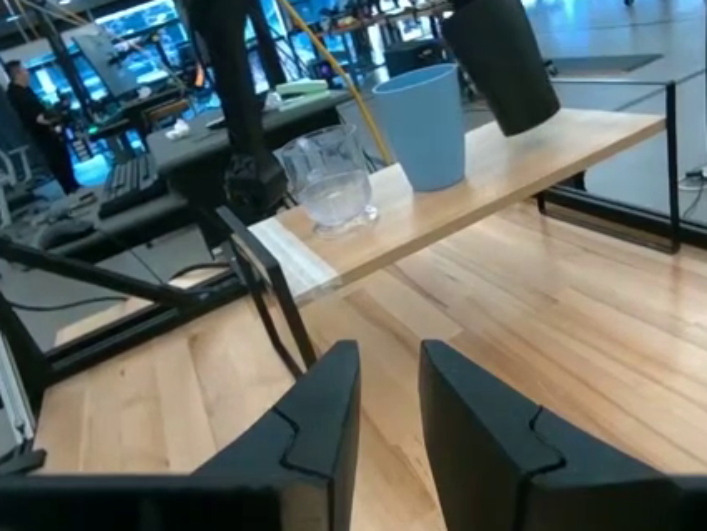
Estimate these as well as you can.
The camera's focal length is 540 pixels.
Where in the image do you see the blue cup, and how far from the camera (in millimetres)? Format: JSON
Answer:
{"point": [423, 124], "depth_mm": 489}
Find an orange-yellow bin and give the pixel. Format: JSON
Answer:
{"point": null}
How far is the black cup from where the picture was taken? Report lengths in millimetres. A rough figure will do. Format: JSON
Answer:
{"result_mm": 506}
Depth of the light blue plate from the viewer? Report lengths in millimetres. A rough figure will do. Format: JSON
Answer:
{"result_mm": null}
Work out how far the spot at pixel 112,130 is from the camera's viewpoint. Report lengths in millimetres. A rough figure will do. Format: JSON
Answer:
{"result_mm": 3204}
